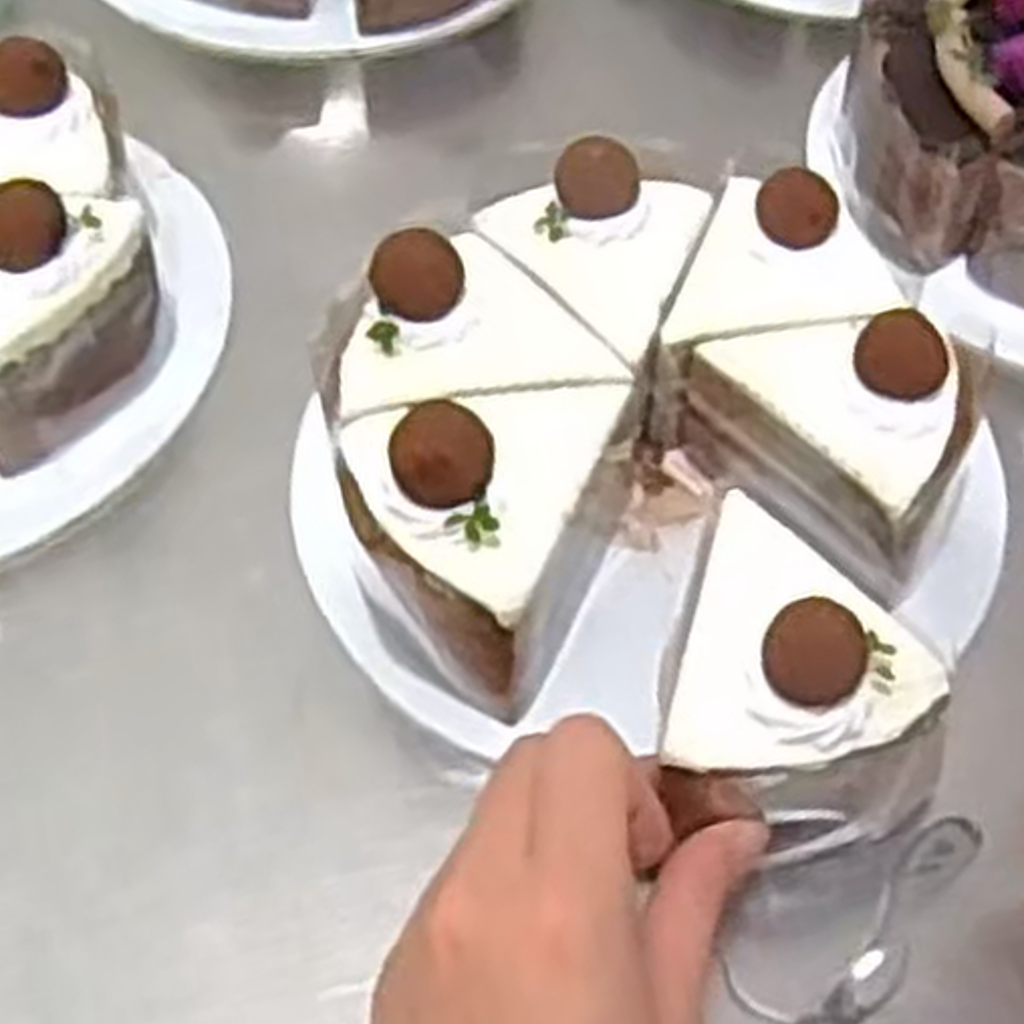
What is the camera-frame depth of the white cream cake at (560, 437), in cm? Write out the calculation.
Edge pixels: (797, 166), (797, 863)
Actual size parallel to the image plane: about 19.4 cm
Size in pixels = 863 - 166 = 697 px
Focal length: about 1580 px
Depth = focal length * actual size / size in pixels = 1580 * 19.4 / 697 = 44.0 cm
